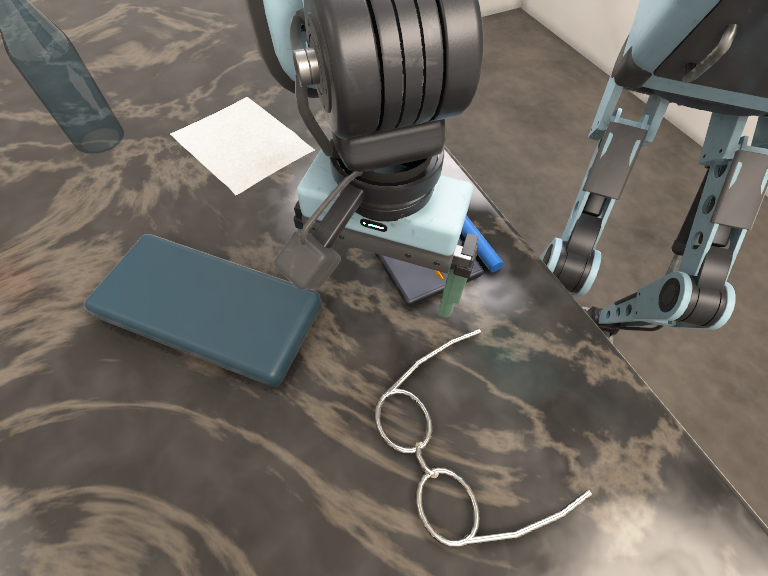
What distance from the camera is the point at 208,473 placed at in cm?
33.6

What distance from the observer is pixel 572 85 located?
74.12 inches

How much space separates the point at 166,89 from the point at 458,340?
1.771 feet

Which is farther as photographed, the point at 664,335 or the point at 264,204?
the point at 664,335

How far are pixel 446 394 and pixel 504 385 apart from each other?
5.4 centimetres

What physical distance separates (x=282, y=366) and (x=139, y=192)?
0.298 metres

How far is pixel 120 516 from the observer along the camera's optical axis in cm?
31.9

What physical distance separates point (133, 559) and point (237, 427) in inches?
4.32

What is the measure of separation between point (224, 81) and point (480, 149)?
1224mm

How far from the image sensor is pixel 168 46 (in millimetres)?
655

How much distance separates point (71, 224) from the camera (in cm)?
46.6

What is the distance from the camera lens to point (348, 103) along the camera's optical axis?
0.183 m

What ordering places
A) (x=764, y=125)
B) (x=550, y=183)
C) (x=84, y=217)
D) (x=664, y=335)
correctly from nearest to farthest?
1. (x=84, y=217)
2. (x=764, y=125)
3. (x=664, y=335)
4. (x=550, y=183)

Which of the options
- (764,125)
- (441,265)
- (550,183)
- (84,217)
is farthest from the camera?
(550,183)

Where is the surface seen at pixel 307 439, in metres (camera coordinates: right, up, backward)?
(-0.064, -0.126, -0.351)

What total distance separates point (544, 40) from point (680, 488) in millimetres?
2284

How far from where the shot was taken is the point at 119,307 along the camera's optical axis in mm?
381

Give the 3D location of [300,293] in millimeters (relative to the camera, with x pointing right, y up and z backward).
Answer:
(-78, -5, -393)

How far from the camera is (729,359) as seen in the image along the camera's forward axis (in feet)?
3.937

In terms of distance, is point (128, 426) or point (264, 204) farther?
point (264, 204)

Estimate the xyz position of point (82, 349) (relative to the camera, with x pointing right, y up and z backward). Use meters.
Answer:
(-0.277, -0.057, -0.389)

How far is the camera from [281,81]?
0.276 metres

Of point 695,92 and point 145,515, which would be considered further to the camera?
point 695,92
